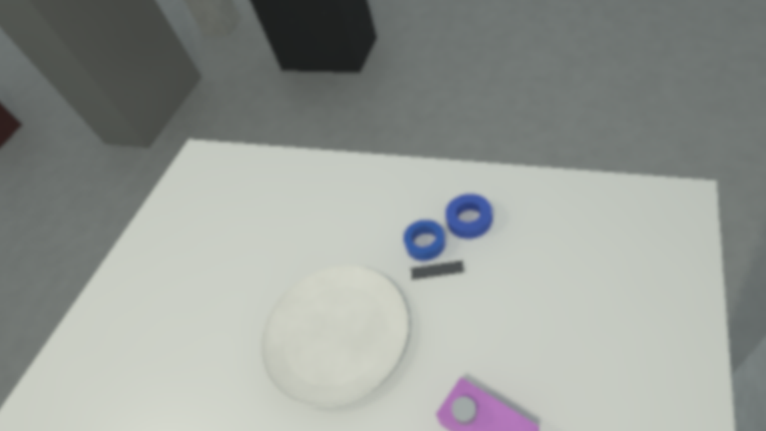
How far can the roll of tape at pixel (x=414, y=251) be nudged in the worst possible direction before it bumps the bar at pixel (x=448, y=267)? 0.9 centimeters
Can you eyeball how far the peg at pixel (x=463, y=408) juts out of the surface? 1.5 centimeters
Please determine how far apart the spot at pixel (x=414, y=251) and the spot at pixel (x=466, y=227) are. 7.4 centimeters
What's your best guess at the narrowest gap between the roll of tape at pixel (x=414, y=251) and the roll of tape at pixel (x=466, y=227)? 1.0 centimeters
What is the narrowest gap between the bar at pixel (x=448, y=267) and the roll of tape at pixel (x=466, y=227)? 3.5 centimeters
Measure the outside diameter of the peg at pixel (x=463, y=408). 2.3 centimeters
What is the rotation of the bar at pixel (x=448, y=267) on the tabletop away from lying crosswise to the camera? 2°
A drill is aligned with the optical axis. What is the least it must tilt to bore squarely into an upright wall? 50°
